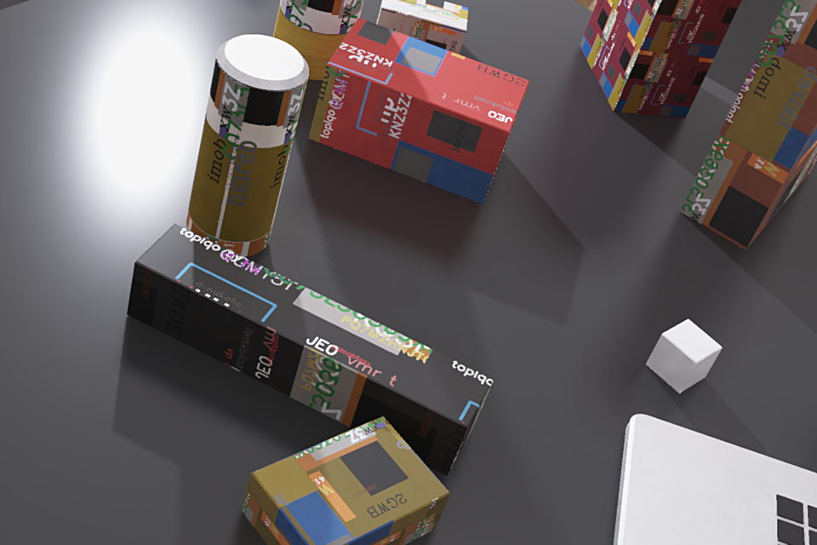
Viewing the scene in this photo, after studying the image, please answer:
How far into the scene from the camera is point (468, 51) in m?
1.055

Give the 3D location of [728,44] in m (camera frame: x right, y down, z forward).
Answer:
(0.678, -0.483, 2.709)

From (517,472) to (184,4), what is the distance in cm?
48.7

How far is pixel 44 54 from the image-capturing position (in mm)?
901

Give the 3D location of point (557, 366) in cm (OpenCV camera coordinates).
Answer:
(9.2, 5.8, 79.3)

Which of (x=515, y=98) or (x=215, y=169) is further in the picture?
(x=515, y=98)

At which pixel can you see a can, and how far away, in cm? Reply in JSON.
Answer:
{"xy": [246, 141], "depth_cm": 72.7}

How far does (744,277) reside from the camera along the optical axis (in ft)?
3.003

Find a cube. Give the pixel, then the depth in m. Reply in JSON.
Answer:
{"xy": [683, 356], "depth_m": 0.791}

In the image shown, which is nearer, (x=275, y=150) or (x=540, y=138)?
(x=275, y=150)

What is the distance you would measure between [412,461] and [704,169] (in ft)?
1.255

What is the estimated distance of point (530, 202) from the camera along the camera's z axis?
36.11 inches

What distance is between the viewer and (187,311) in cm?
71.1

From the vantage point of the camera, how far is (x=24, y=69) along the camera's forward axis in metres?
0.882

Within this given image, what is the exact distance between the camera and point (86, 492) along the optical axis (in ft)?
2.082

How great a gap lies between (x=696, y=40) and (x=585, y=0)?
1.324 m

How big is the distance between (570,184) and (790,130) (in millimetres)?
161

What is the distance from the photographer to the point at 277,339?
27.37 inches

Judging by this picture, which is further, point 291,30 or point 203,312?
point 291,30
